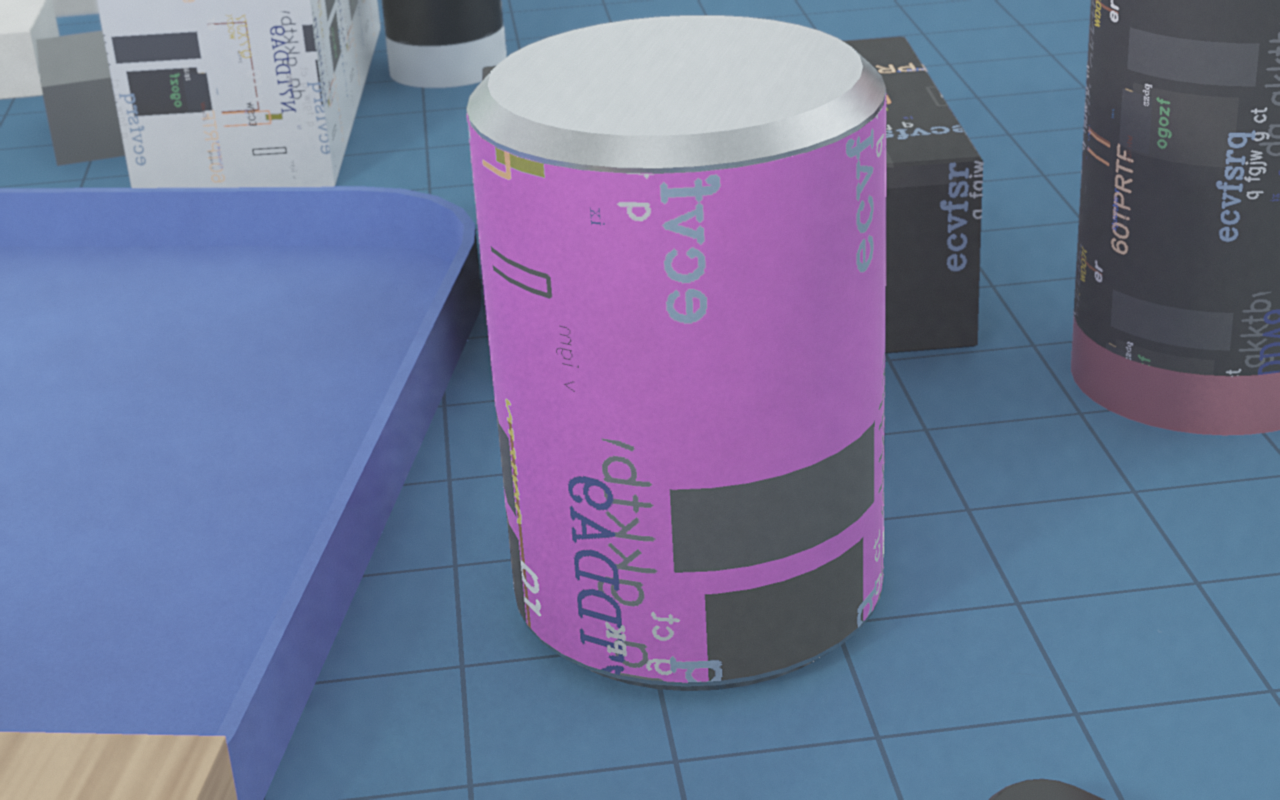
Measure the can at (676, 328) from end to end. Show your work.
Physical size ≈ 12.6 cm
Edge pixels: (676, 16), (676, 689)
Size in the image = 689 − 16 = 673 px
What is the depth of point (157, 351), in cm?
50.4
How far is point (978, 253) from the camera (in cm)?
47.6
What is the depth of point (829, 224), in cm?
32.9
